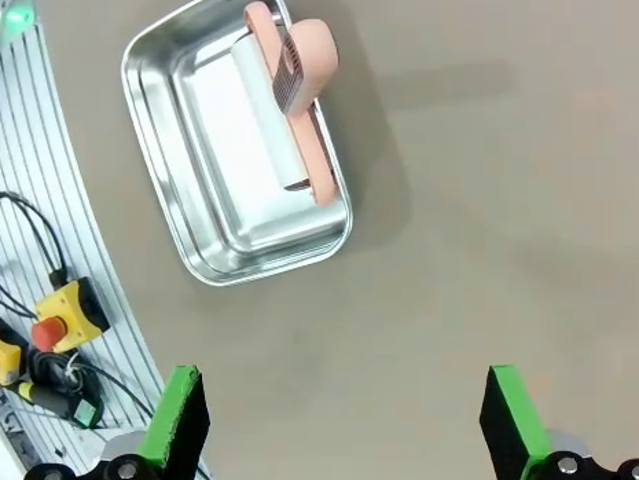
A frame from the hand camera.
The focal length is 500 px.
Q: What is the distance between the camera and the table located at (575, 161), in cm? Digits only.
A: 30.2
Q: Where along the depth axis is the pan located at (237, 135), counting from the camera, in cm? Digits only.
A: 36.6
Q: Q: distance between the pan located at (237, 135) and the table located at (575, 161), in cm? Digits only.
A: 24.2
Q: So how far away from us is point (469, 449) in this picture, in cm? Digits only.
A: 37.4
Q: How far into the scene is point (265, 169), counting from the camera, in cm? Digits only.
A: 36.6
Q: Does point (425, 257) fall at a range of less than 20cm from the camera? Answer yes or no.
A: no
